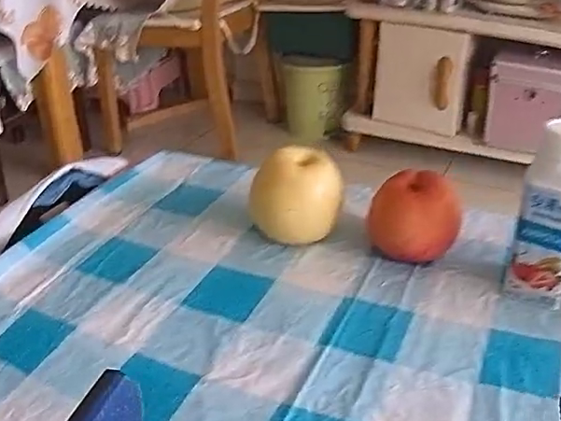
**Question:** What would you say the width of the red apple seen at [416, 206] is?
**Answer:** About 0.073m.

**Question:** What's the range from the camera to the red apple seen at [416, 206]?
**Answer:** About 0.441m.

